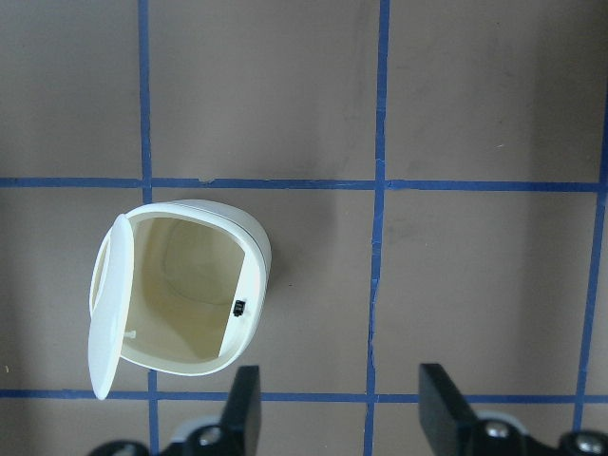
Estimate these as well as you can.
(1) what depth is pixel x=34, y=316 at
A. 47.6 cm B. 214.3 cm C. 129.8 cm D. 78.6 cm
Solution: A
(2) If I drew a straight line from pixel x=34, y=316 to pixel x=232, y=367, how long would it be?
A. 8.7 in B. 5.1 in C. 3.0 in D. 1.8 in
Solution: A
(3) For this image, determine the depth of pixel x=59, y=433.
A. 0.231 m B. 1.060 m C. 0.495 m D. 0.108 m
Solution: C
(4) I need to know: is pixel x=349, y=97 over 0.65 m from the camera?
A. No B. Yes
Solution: A
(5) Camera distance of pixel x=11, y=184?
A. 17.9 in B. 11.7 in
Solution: A
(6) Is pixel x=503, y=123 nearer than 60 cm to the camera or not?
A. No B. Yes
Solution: B
